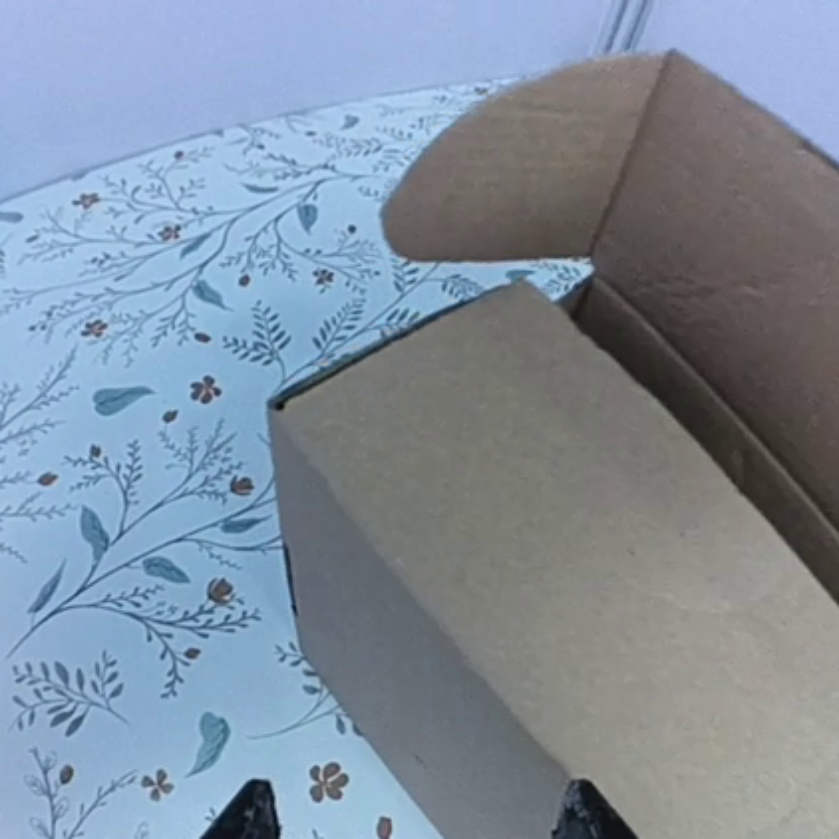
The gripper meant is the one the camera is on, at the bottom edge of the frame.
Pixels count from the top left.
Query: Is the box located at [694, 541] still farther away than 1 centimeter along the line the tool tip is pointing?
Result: yes
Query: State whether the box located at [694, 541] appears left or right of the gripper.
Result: right
